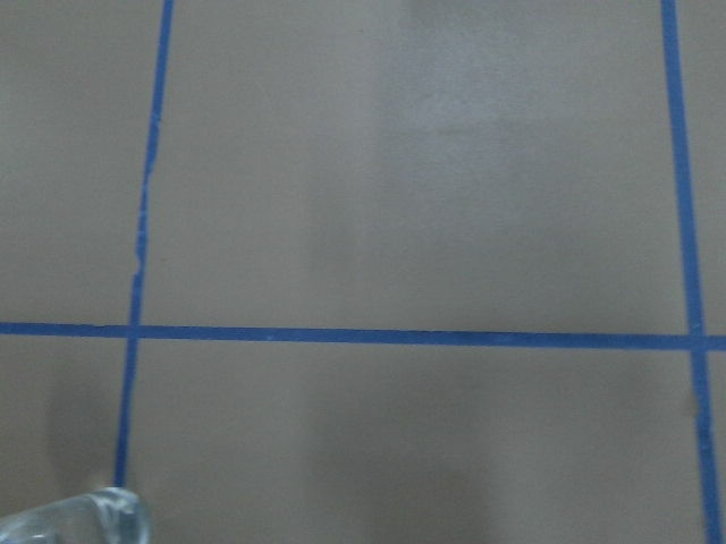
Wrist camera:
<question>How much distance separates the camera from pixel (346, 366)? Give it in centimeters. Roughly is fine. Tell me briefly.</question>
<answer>Estimated at 37 centimetres.</answer>
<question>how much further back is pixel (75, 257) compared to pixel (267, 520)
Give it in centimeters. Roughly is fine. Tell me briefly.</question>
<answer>Roughly 6 centimetres.</answer>
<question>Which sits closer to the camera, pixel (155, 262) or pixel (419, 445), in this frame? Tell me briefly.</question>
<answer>Pixel (419, 445), by the look of it.</answer>
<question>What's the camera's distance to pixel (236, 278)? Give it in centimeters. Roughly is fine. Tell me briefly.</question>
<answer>Roughly 40 centimetres from the viewpoint.</answer>
